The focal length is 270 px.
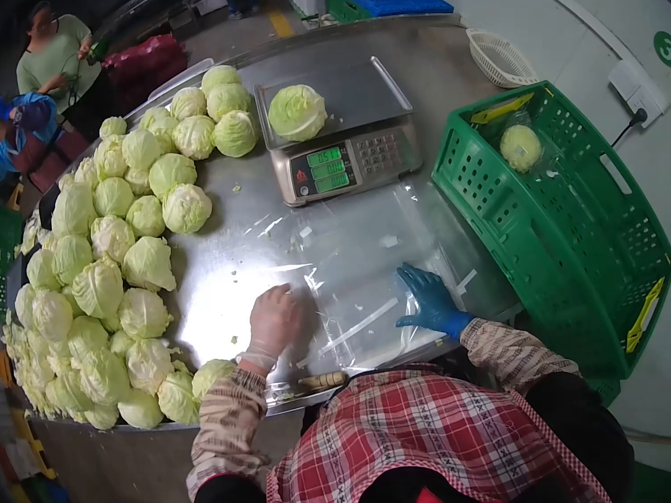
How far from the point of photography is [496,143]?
0.59 metres

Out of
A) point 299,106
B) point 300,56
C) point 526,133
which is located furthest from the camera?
point 300,56

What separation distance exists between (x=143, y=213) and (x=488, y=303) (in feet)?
2.94

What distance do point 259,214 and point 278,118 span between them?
0.813ft

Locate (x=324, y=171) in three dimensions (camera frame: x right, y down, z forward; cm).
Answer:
(-2.4, -17.5, 58.6)

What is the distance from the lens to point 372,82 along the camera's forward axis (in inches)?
22.86

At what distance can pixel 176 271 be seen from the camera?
63.2 cm

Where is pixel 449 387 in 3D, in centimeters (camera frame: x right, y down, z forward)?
(12.6, 15.3, 26.0)

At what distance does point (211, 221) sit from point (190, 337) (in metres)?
0.29

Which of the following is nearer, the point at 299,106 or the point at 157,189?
the point at 299,106

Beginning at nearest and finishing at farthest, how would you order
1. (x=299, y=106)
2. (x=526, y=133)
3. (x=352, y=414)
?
(x=352, y=414)
(x=299, y=106)
(x=526, y=133)

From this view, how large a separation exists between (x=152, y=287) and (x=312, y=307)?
39.8 centimetres

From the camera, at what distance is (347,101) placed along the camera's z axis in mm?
570

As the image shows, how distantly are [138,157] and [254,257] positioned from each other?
396 mm

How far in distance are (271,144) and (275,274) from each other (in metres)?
0.28

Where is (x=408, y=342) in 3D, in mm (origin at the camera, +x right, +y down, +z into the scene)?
(150, 188, 529)

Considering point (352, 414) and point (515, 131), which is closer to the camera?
point (352, 414)

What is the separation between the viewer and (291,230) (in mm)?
609

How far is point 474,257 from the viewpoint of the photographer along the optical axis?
60.4 centimetres

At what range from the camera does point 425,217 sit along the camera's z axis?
0.59 m

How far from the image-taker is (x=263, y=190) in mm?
649

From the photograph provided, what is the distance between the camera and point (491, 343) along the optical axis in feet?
1.27

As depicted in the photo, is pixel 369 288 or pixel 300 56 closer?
pixel 369 288
